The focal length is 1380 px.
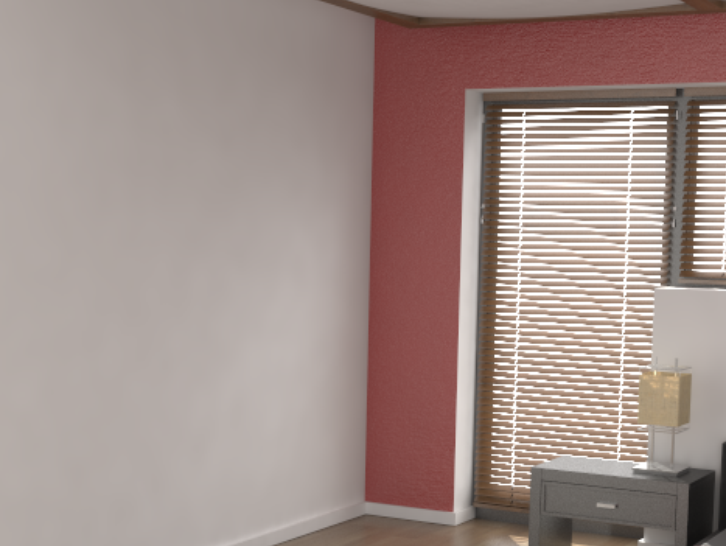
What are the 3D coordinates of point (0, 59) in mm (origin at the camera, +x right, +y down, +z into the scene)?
(-1193, -699, 4679)

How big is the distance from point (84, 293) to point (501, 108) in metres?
2.51

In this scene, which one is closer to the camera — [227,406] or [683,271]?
[227,406]

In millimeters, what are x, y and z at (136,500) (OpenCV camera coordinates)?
(-878, 880, 5337)

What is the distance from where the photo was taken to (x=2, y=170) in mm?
4692

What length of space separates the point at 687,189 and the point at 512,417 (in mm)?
1394

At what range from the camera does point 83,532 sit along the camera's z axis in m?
5.07

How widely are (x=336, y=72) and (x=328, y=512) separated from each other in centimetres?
209

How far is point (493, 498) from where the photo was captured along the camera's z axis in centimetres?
676

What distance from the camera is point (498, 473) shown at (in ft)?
22.1

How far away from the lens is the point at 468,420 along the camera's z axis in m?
6.78

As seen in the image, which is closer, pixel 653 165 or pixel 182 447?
pixel 182 447

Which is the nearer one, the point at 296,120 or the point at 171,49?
the point at 171,49

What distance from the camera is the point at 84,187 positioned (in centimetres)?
505

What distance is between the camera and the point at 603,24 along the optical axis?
627 centimetres

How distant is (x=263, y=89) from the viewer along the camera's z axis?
6020mm

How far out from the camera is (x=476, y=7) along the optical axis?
5.59 m

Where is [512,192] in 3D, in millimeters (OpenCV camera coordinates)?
(731, -393, 6754)

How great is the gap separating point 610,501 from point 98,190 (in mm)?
2433

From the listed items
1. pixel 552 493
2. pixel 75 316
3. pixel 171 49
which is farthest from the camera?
pixel 552 493

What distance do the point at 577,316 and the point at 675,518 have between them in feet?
4.18

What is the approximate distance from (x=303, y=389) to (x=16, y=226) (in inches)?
78.0

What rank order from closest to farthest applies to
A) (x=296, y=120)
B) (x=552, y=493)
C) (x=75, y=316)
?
(x=75, y=316) → (x=552, y=493) → (x=296, y=120)
